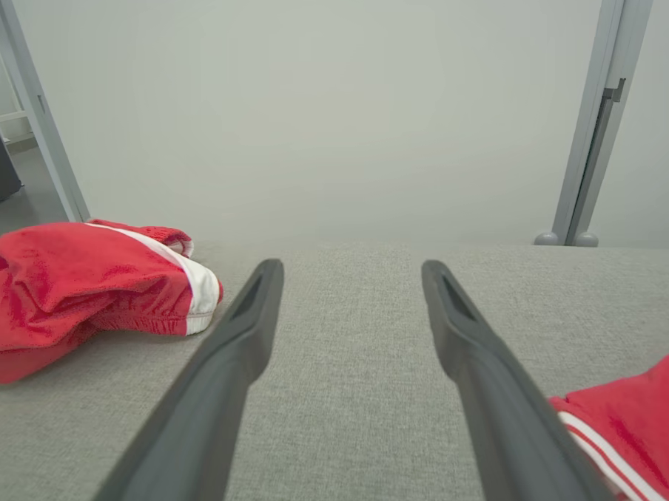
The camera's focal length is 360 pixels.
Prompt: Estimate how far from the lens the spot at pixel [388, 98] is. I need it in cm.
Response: 58.0 cm

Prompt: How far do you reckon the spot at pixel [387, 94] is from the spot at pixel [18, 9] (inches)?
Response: 26.3 in

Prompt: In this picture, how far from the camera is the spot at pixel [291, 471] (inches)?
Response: 7.1 in

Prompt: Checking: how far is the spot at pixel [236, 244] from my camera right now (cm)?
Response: 42.2 cm

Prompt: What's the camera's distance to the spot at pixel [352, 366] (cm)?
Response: 23.4 cm

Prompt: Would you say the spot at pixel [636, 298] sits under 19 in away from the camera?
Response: yes

